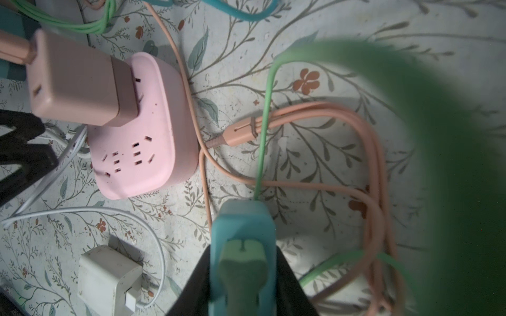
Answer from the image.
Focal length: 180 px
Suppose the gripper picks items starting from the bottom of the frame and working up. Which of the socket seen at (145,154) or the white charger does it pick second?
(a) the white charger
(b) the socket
b

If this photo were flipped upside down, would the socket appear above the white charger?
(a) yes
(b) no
b

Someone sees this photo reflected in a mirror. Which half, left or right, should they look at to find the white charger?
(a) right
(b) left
a

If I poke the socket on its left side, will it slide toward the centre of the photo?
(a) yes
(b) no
a

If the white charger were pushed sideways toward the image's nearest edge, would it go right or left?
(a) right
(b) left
b

